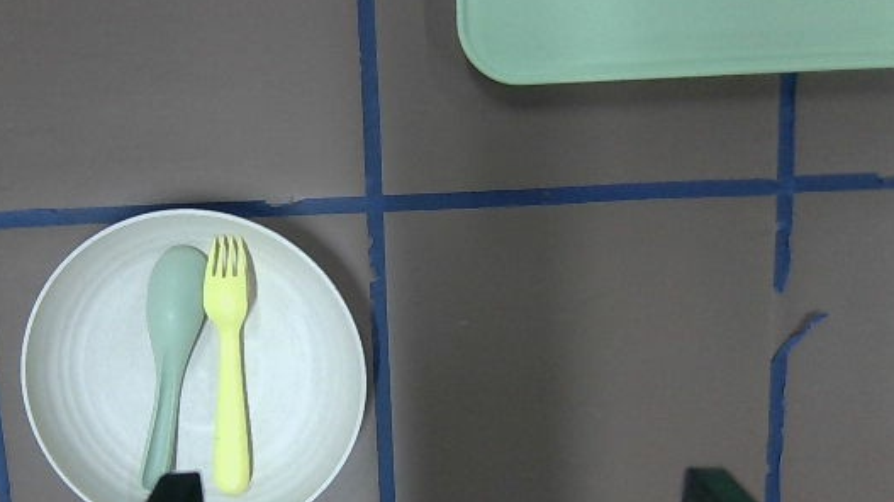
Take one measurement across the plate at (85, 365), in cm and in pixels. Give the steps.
True size ≈ 19.6 cm
Edge pixels: (24, 343), (364, 402)
Size in the image = √((364 − 24)² + (402 − 343)²) = 345 px
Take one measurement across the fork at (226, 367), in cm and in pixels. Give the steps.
True size ≈ 15.4 cm
Edge pixels: (225, 236), (228, 492)
Size in the image = √((228 − 225)² + (492 − 236)²) = 256 px
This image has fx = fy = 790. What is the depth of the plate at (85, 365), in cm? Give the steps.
Distance = focal length × true size / size in the image = 790 × 19.6 / 345 = 44.9 cm
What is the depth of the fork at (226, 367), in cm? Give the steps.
Distance = focal length × true size / size in the image = 790 × 15.4 / 256 = 47.5 cm
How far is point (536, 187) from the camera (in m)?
0.460
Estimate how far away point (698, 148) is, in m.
0.455
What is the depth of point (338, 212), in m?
0.464
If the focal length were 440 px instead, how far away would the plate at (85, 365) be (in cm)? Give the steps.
Distance = focal length × true size / size in the image = 440 × 19.6 / 345 = 25.0 cm
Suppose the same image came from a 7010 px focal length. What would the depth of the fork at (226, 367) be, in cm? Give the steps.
Distance = focal length × true size / size in the image = 7010 × 15.4 / 256 = 421.7 cm
